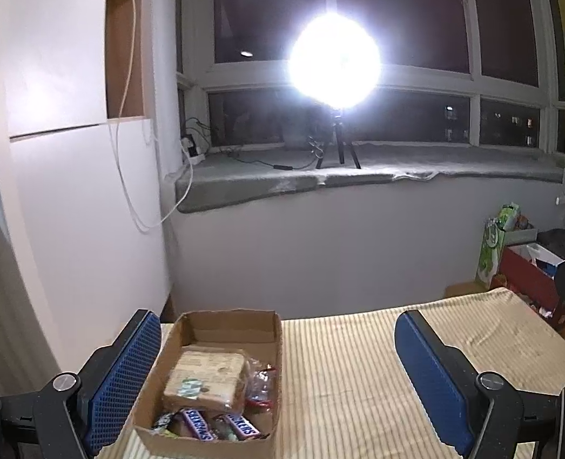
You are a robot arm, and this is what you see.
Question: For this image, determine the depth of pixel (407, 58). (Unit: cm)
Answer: 150.8cm

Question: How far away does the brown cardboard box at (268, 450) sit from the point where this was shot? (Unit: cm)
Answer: 29.3cm

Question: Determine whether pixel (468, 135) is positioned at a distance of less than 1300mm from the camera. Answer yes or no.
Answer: no

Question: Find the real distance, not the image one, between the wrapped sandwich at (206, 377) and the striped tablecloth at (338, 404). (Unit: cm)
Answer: 17.9cm

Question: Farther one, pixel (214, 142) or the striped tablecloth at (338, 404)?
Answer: pixel (214, 142)

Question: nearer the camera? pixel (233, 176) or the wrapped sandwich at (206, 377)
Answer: the wrapped sandwich at (206, 377)

